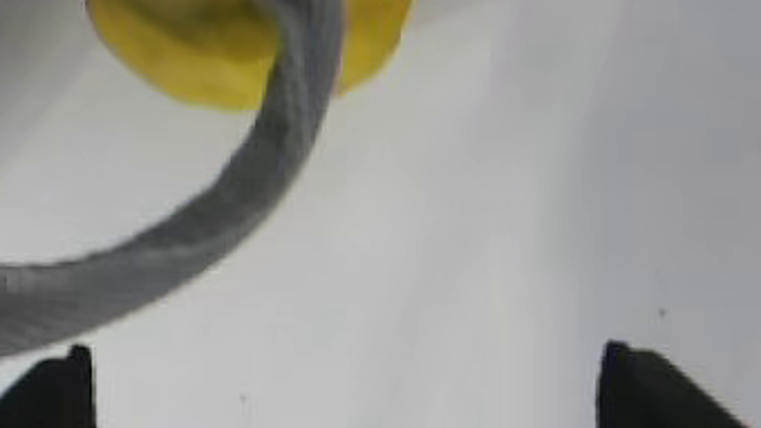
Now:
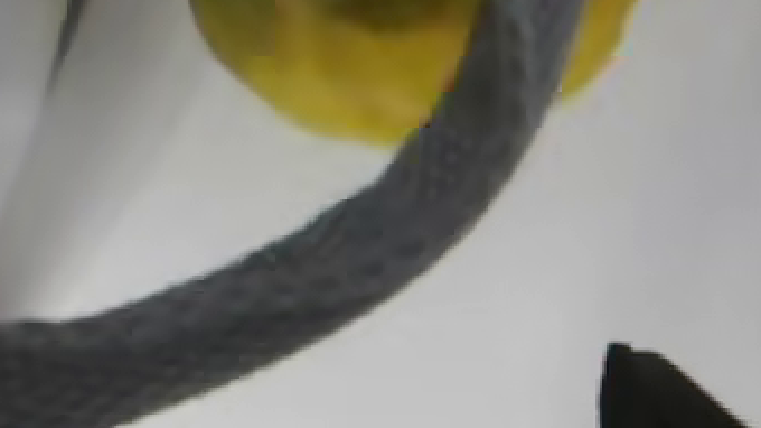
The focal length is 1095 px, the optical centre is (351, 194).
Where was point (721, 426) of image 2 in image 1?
on the gripper
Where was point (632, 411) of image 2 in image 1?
on the gripper
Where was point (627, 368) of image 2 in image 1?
on the gripper
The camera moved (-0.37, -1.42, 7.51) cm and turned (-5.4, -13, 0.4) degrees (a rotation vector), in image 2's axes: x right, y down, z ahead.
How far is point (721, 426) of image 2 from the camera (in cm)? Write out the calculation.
In image 1: it moves with the camera, so can't triangulate
Depth by eye ≈ 9.9 cm
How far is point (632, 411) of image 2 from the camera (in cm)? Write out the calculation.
In image 1: it moves with the camera, so can't triangulate
Depth by eye ≈ 10.5 cm
